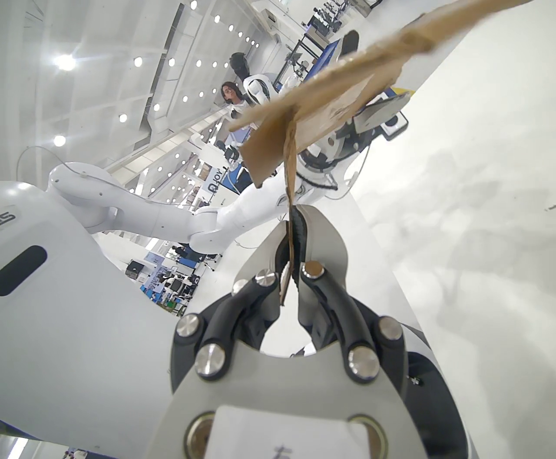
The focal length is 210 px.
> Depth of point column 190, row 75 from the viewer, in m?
5.932 metres.
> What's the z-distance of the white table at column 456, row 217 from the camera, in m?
0.314 metres.
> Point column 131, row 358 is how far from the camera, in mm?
261 millimetres.
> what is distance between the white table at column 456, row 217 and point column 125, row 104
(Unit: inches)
258.4 inches.
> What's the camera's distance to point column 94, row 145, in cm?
446.1 centimetres.
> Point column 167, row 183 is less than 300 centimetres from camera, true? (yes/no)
No.
